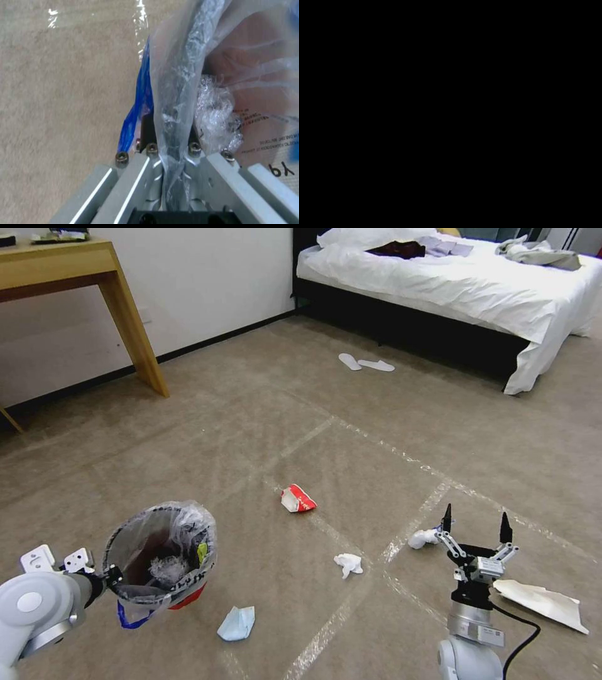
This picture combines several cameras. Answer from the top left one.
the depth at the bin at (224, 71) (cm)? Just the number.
21
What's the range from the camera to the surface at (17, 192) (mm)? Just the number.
391
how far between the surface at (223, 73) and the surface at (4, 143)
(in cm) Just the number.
53
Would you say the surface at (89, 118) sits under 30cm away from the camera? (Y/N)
N
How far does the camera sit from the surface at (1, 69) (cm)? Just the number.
40
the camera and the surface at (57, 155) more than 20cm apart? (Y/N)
Y
